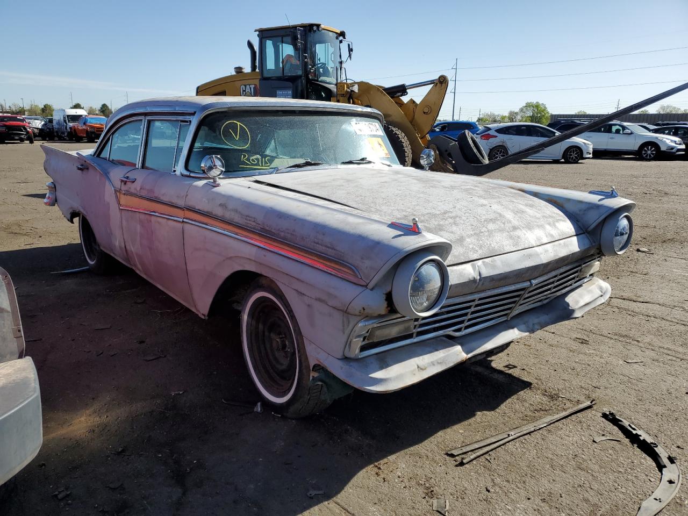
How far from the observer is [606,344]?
3545 millimetres

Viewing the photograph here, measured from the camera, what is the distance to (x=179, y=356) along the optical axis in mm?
3375

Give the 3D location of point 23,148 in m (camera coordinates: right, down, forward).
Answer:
(-15.00, -5.14, 24.30)

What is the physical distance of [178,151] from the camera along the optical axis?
11.2 ft

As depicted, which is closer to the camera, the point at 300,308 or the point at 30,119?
the point at 300,308

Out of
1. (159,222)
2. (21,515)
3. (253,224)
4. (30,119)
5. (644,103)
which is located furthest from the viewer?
(30,119)

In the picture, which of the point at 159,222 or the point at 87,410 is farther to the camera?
the point at 159,222

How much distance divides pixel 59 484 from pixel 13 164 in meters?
16.6

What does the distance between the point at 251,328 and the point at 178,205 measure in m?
0.94

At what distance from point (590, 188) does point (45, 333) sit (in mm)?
9941

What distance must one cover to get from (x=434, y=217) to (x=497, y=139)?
15.4m

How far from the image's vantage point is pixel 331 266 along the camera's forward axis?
7.20 ft

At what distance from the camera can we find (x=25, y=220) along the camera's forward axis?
754 cm

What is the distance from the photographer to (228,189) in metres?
2.95

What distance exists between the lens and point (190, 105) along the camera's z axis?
3.43 m

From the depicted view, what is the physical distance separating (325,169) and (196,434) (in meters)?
1.88

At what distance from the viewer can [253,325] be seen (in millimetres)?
2859

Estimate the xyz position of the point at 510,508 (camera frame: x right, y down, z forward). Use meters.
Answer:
(0.66, 1.00, 2.07)

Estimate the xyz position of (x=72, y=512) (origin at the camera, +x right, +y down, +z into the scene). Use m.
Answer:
(-1.06, 0.99, 2.02)

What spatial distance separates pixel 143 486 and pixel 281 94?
28.3 ft

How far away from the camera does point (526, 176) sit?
13.0 metres

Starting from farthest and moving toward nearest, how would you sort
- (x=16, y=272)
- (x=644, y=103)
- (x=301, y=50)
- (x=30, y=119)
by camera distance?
(x=30, y=119), (x=301, y=50), (x=16, y=272), (x=644, y=103)

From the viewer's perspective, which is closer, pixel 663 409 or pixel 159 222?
pixel 663 409
